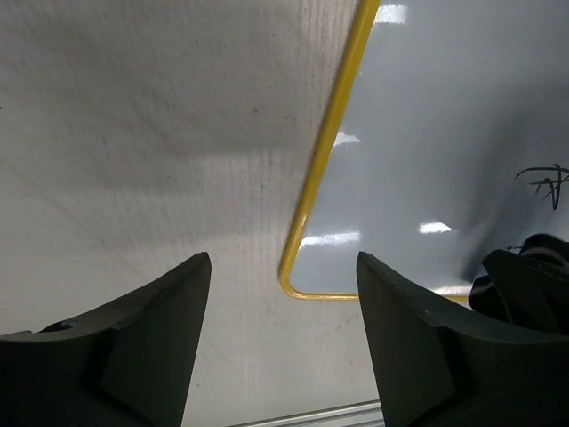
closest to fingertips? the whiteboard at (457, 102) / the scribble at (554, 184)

The whiteboard.

